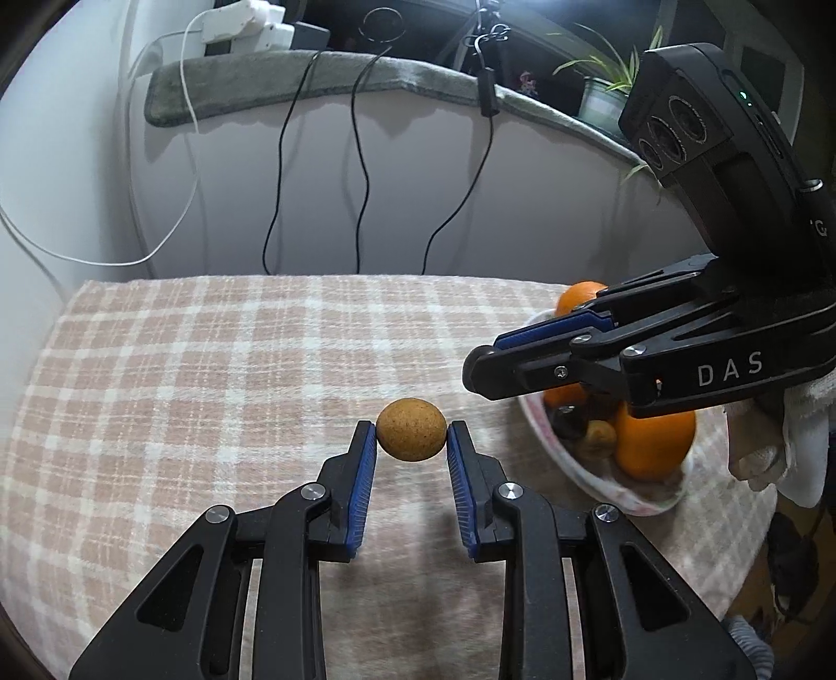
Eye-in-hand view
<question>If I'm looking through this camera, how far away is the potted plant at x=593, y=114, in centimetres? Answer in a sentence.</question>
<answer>The potted plant at x=593, y=114 lies at roughly 41 cm from the camera.</answer>
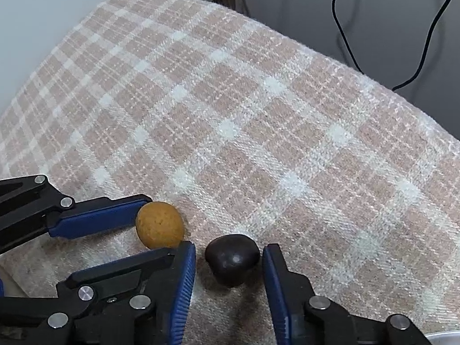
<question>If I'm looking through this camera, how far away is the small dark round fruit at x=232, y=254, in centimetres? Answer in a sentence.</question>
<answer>The small dark round fruit at x=232, y=254 lies at roughly 12 cm from the camera.</answer>
